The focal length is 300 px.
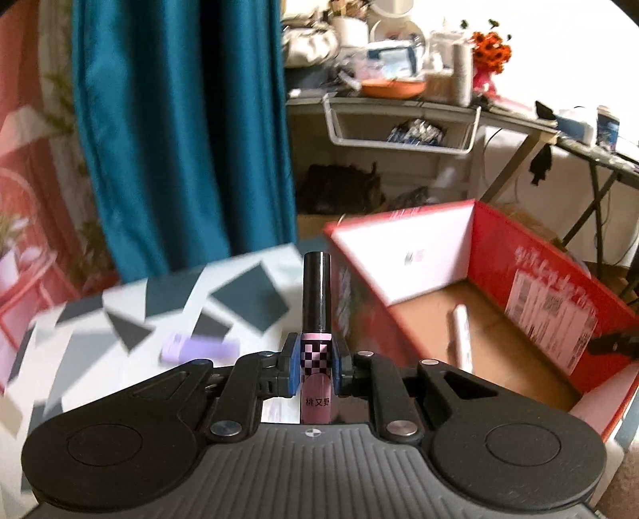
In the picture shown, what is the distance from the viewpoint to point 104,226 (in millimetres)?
374

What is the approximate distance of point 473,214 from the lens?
0.360 m

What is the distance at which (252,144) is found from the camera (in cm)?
46.5

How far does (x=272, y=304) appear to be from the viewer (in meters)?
0.404

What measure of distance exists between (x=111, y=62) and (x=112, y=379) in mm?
410

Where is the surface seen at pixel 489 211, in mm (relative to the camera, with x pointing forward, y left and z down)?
(333, -223, -77)

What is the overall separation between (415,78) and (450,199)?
65.7 centimetres

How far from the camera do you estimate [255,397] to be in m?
0.075

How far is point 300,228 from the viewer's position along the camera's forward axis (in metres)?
0.928

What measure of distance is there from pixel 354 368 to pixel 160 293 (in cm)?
42.0

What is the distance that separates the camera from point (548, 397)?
0.233 metres

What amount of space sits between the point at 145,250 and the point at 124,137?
200 millimetres

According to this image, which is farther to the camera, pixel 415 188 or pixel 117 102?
pixel 415 188

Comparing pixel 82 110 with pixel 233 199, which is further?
pixel 233 199

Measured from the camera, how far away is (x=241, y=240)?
547 mm

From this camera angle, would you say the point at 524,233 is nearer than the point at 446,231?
Yes

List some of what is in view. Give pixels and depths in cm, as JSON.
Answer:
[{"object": "slim tube", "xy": [316, 319], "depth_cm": 14.2}]

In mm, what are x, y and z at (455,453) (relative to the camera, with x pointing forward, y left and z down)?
(48, -29, 37)
